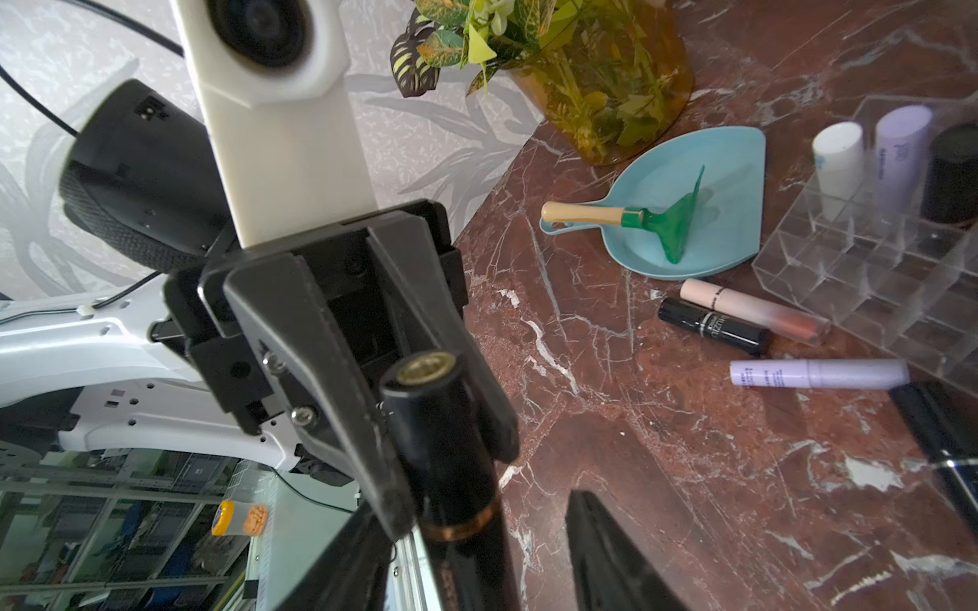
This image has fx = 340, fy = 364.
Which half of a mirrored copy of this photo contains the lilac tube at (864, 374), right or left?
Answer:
left
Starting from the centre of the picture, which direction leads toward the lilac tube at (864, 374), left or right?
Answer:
right
